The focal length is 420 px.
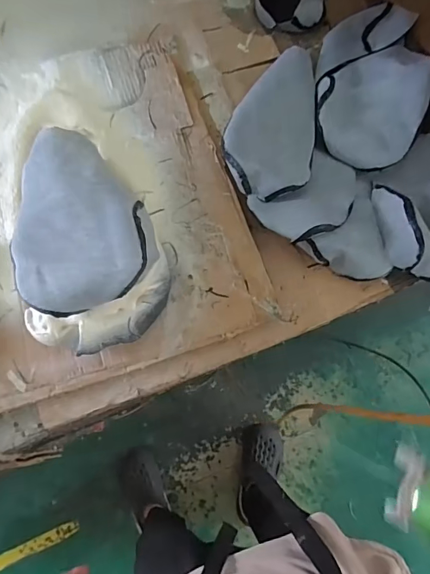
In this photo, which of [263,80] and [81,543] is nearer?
[263,80]

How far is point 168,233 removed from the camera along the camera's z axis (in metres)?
0.679

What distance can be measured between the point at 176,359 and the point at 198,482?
2.727 feet

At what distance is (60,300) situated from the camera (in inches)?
20.30

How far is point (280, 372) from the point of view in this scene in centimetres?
141.6

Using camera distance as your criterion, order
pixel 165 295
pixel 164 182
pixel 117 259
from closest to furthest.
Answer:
pixel 117 259
pixel 165 295
pixel 164 182

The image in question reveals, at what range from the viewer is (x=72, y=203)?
56.0 centimetres

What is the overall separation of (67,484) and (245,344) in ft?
3.191

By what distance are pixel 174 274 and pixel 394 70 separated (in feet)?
1.803

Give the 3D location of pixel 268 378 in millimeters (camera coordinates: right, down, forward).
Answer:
(180, 309, 1407)

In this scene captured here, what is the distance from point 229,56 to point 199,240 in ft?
1.257

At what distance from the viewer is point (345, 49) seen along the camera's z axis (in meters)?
0.814

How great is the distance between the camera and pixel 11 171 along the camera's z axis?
2.270 ft

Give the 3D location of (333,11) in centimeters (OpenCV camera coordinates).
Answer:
(25.6, -59.4, 89.9)

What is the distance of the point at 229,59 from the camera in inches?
31.09

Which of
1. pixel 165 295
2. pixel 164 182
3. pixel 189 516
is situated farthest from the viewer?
pixel 189 516

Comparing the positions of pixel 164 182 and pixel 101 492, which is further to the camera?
pixel 101 492

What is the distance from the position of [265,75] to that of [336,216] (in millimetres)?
311

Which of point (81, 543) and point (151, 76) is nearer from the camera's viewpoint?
point (151, 76)

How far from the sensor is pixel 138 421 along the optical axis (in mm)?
1358

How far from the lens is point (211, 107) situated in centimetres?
76.7

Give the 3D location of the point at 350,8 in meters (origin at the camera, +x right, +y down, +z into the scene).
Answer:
(0.291, -0.597, 0.897)

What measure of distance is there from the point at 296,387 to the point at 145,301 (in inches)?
36.86
